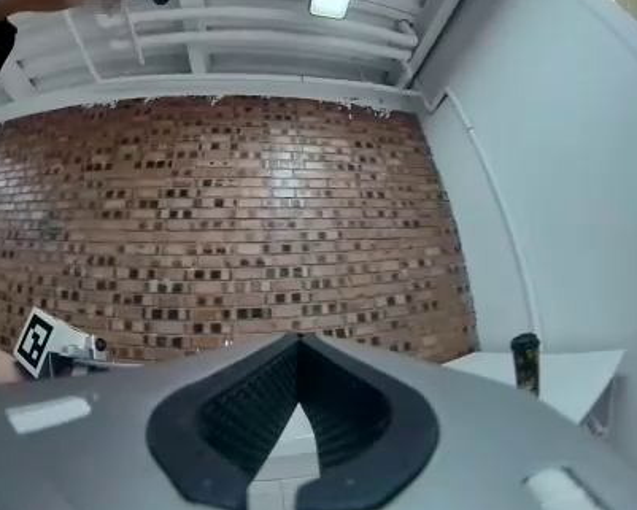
I want the one farther from the camera, point 397,113 or point 321,139. Point 397,113
How much distance separates the camera from point 383,243? 1.29 m
Which object has the greater depth, point 226,339 or point 380,291? Point 380,291
